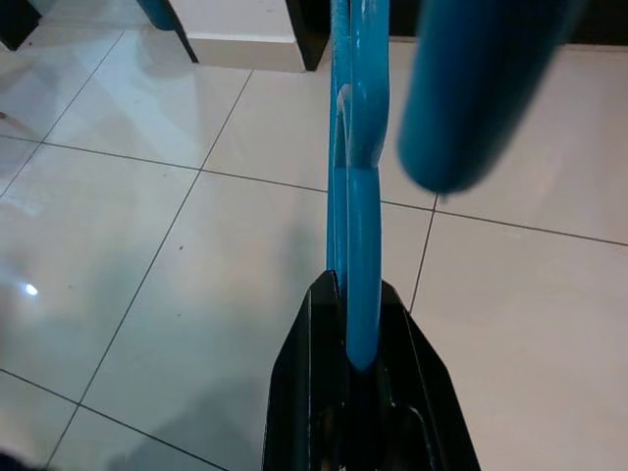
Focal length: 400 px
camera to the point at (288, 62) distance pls Approximately 1.088 meters.
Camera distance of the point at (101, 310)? Looks like 0.896 meters.
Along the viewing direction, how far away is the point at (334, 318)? It's about 0.077 meters away.
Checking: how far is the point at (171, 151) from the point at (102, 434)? The distance is about 0.683 meters.
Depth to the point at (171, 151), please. Estimated at 1.073 meters.
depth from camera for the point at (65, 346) I'd estimate 0.875 meters.
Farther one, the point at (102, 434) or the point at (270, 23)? Farther: the point at (270, 23)
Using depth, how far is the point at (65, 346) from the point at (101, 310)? 0.105 meters or so.
